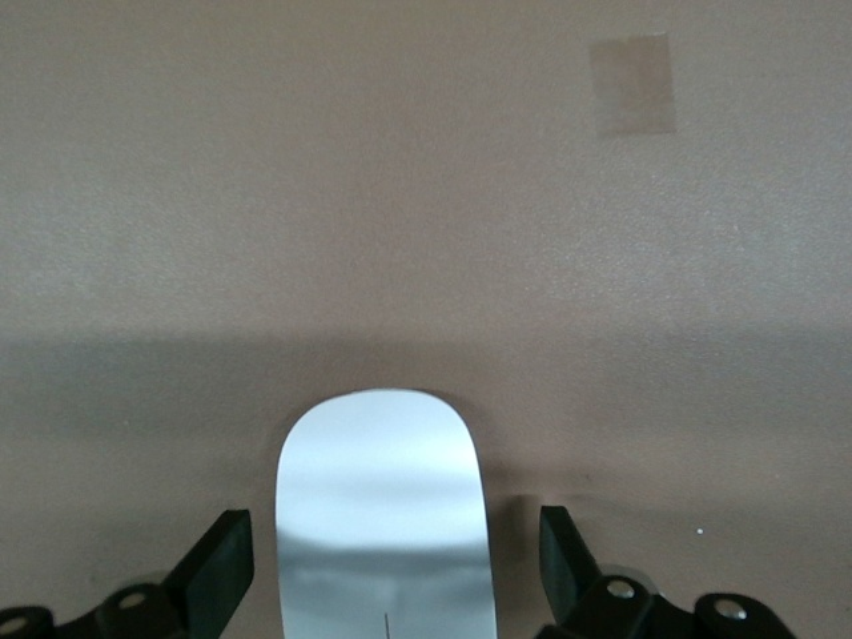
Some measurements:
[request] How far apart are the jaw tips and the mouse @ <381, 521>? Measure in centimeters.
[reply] 2.3 centimeters.
